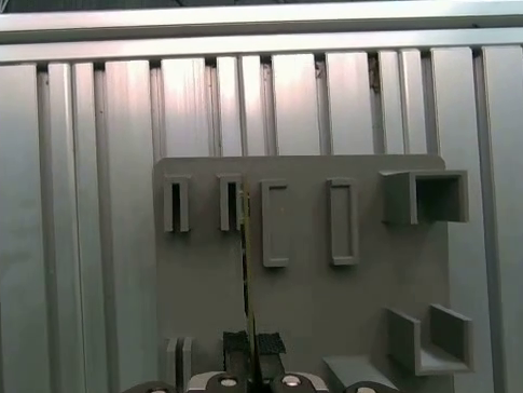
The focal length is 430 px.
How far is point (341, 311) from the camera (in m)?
0.298
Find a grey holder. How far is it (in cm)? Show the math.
Pixel: (444, 353)
Edges: (389, 342), (472, 337)
Span in the image = √((472 - 389)² + (342 - 337)²) = 83 px
Actual span ≈ 5.1 cm
Distance from the camera = focal length × actual span / span in the image = 430 × 5.1 / 83 = 26.4 cm
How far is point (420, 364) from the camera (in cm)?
26.3
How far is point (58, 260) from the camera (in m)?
0.298
